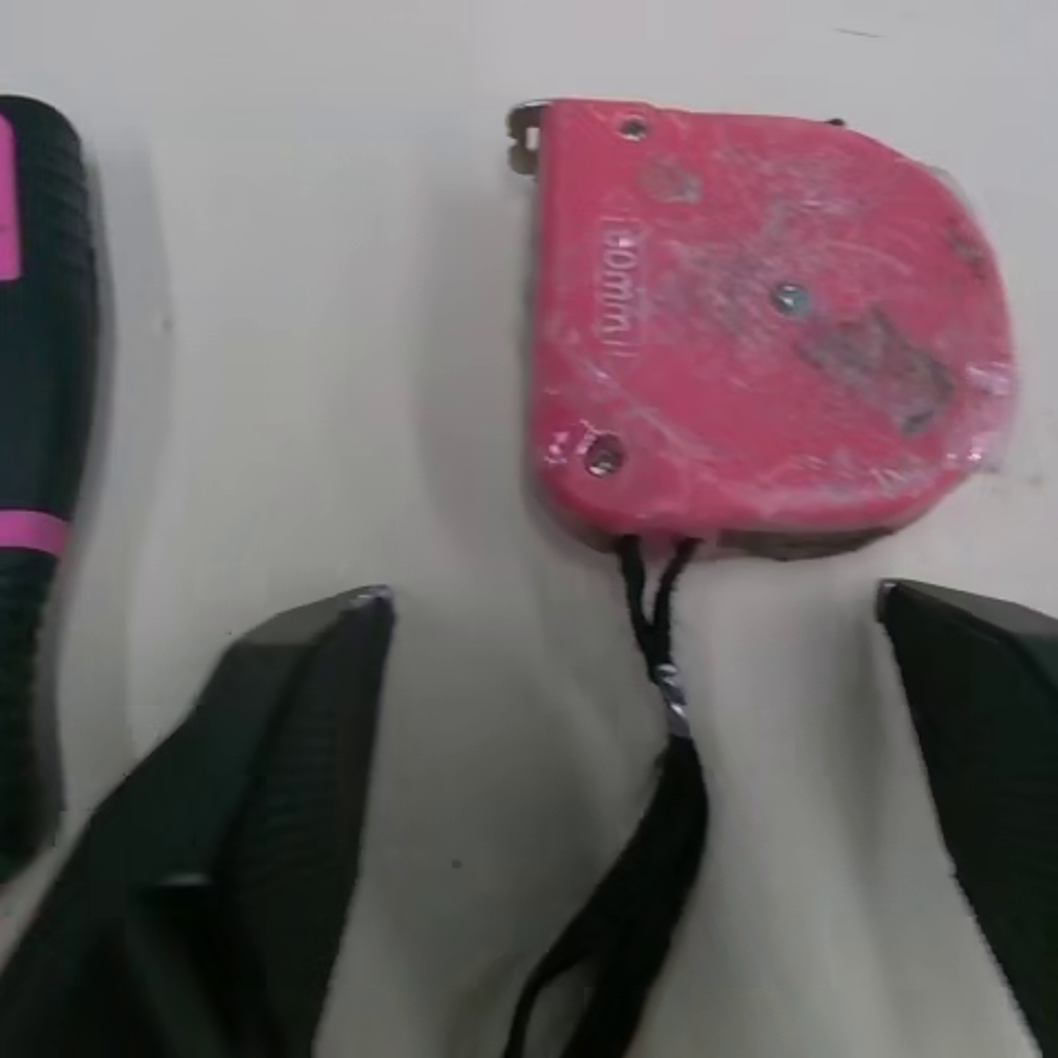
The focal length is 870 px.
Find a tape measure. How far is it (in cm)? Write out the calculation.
Position in the image: (757, 322)
Opposite edges: (531, 324), (1005, 305)
Apparent span = sqrt((1005 - 531)^2 + (324 - 305)^2) = 474 px
Actual span ≈ 6.1 cm
Distance from the camera = focal length * actual span / apparent span = 870 * 6.1 / 474 = 11.2 cm
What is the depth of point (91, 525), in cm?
10.6
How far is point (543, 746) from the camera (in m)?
0.101
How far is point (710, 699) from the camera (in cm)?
10.4
